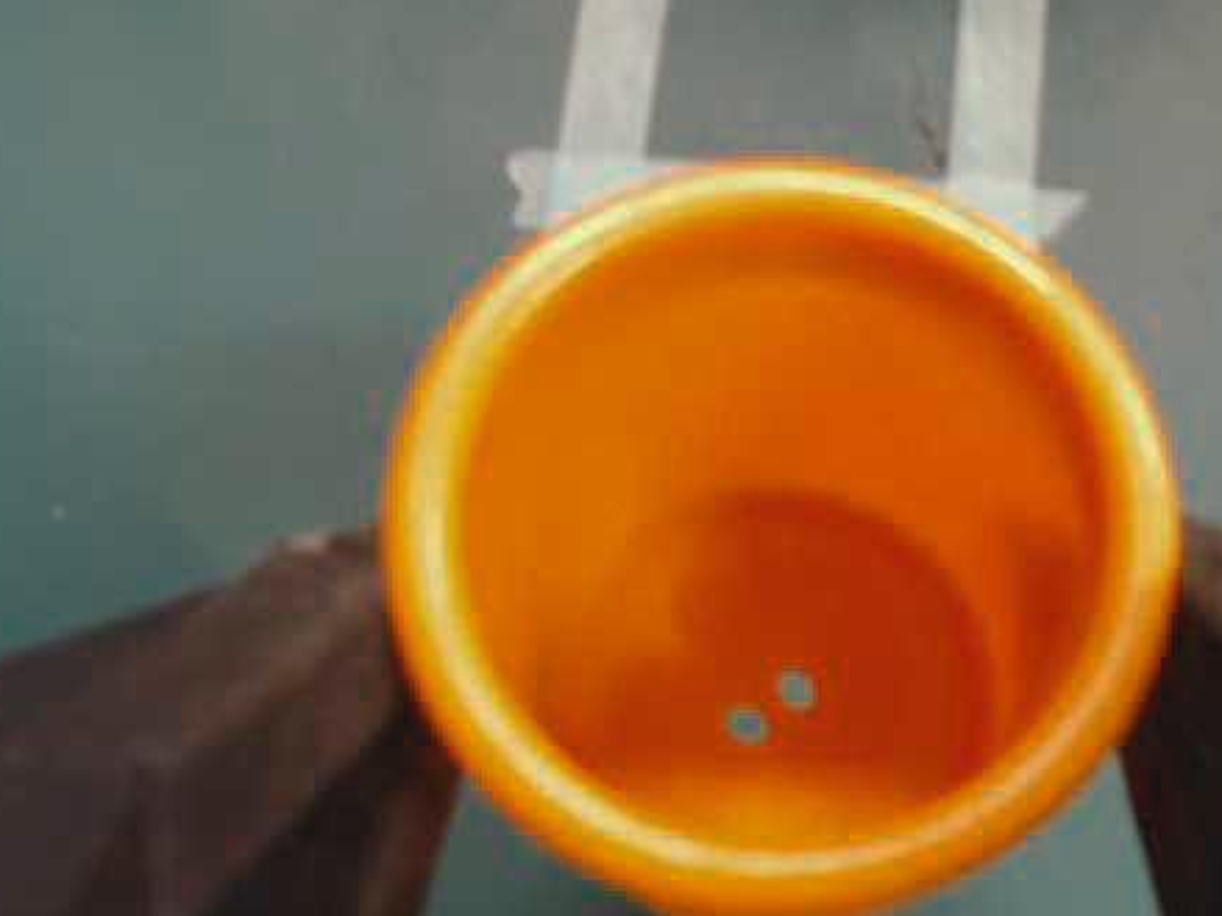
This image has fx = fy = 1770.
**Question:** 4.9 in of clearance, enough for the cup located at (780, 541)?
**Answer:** Yes

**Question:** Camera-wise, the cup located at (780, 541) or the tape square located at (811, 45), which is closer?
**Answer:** cup

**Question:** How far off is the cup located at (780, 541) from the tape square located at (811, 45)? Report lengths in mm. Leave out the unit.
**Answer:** 87

